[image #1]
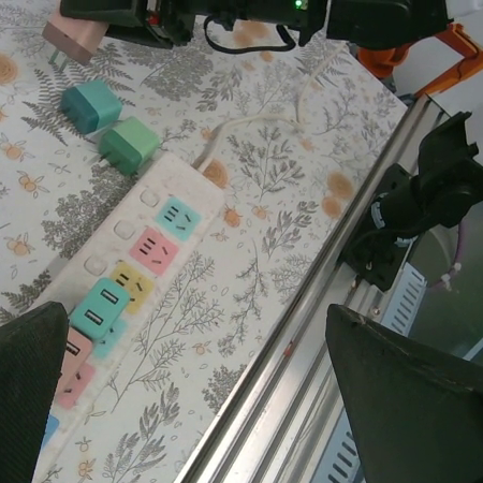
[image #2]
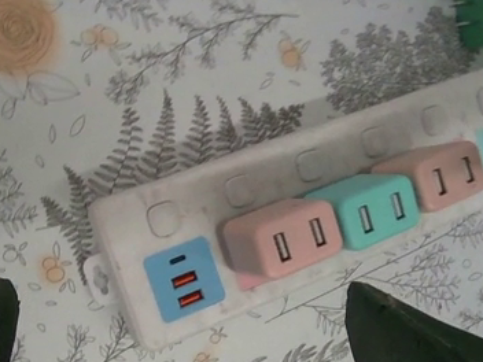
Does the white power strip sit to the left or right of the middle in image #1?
left
